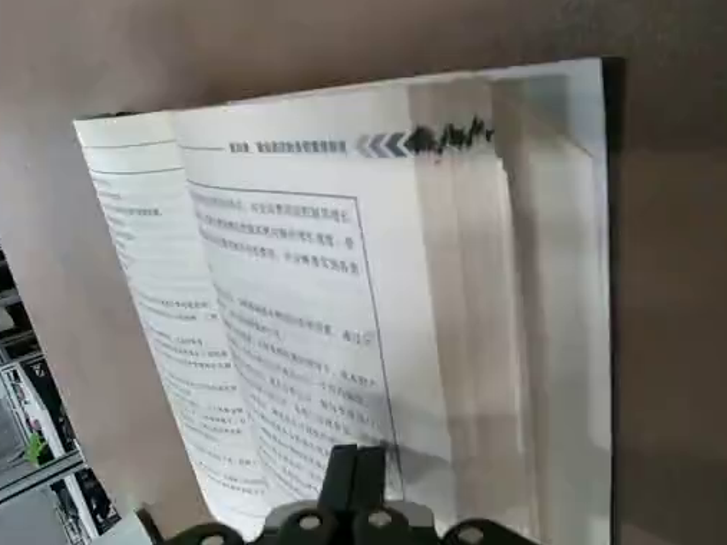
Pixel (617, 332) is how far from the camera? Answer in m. Roughly 0.13 m from the viewpoint.
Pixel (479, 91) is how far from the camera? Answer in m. Roughly 0.12 m from the viewpoint.
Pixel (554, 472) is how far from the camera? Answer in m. Roughly 0.15 m from the viewpoint.
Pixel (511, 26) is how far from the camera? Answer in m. Roughly 0.12 m from the viewpoint.
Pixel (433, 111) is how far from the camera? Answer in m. Roughly 0.12 m from the viewpoint.
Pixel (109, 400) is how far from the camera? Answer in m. Roughly 0.76 m from the viewpoint.
